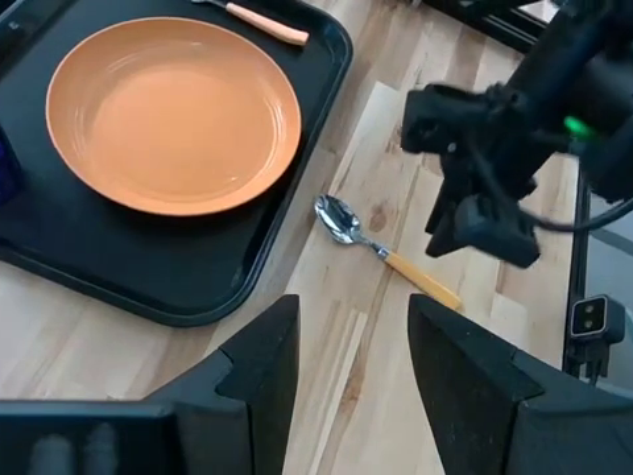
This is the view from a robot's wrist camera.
Query: How far would I have to move to get from pixel (602, 304) to pixel (439, 63) in a straight line?
A: 39.7 cm
B: 84.7 cm
Result: A: 39.7 cm
Query: Estimate, in the real 3D scene, the distance from pixel (232, 345) to pixel (516, 275).
A: 27.7 cm
B: 50.7 cm
Result: B: 50.7 cm
Query: I'd like to know which is nearer the camera: pixel (158, 385) or pixel (232, 345).
A: pixel (232, 345)
B: pixel (158, 385)
Result: A: pixel (232, 345)
Query: How much distance separates the camera from pixel (439, 63)?
A: 63.6 cm
B: 102.3 cm
C: 164.6 cm
Result: A: 63.6 cm
Query: Depth of pixel (516, 275) from the viewer?
A: 51.2 cm
B: 33.0 cm
Result: A: 51.2 cm
Query: How long would a straight line from pixel (449, 71) to pixel (25, 123) be?
A: 162.1 cm
B: 94.3 cm
C: 31.9 cm
D: 54.9 cm
Result: D: 54.9 cm
Query: Find out if pixel (25, 123) is farther than 60 cm from the camera
A: Yes
B: No
Result: B: No
